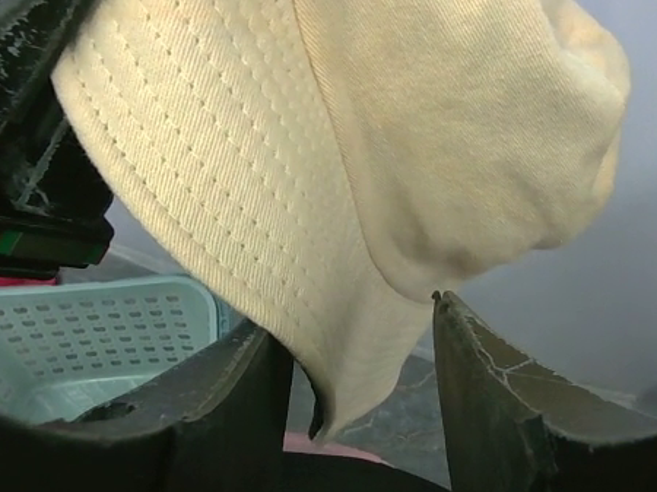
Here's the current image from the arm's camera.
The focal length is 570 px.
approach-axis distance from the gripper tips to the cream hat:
2.3 centimetres
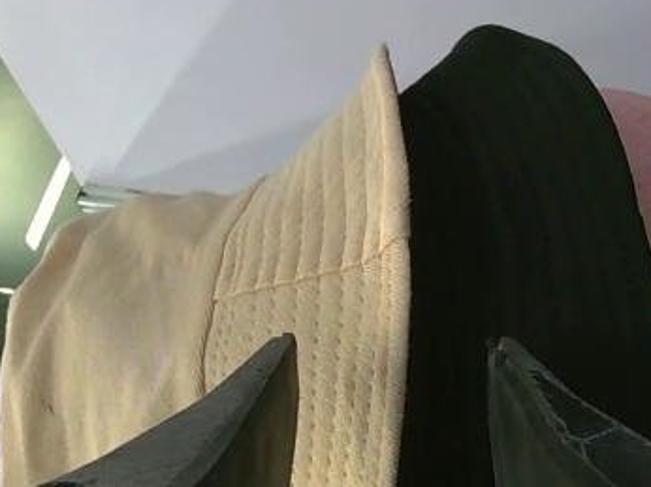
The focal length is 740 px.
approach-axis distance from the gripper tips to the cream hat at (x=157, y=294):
4.9 centimetres
